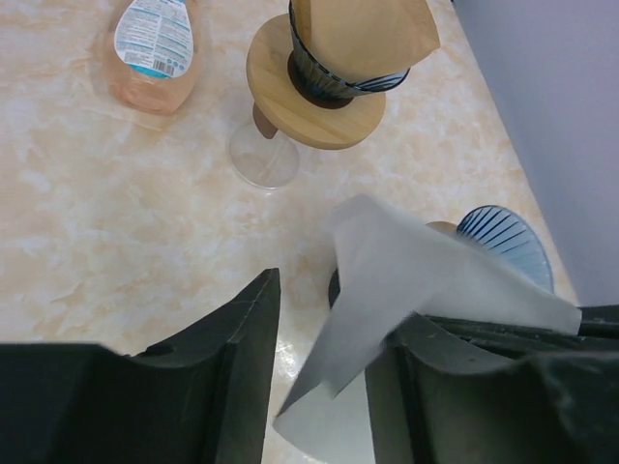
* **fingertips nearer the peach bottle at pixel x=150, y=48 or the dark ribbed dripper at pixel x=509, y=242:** dark ribbed dripper
